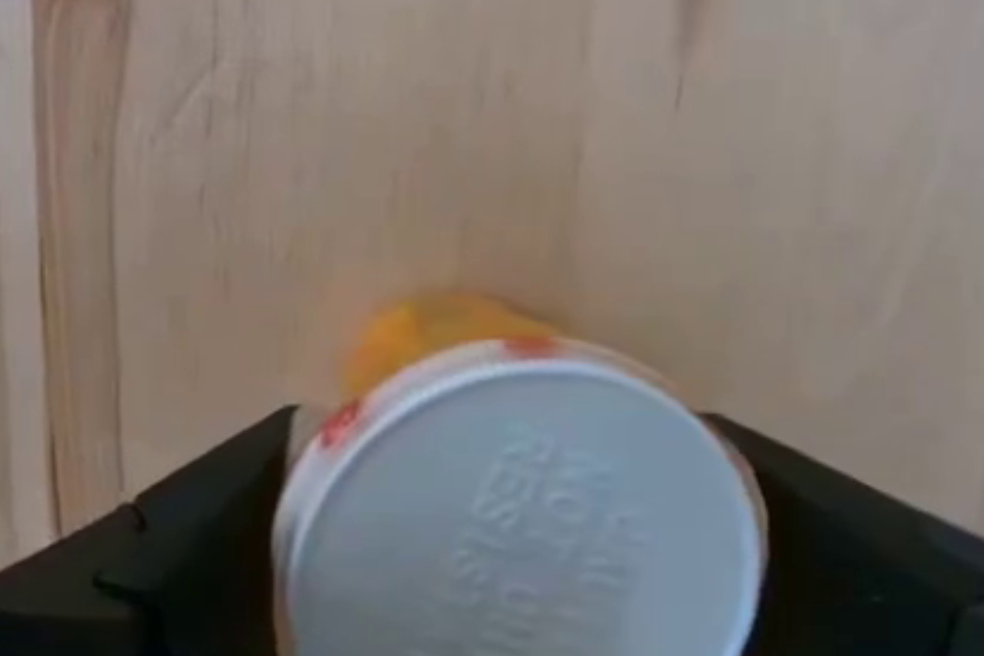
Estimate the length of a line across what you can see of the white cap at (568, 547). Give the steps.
Physical size ≈ 4.6 cm
Opposite edges: (279, 547), (761, 547)
Apparent size = 761 − 279 = 482 px
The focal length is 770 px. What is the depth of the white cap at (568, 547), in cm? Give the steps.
Depth = focal length × physical size / apparent size = 770 × 4.6 / 482 = 7.3 cm
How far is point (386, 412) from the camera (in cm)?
7.0
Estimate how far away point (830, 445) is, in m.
0.15
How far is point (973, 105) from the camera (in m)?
0.14
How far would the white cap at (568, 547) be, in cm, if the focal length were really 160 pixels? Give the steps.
Depth = focal length × physical size / apparent size = 160 × 4.6 / 482 = 1.5 cm
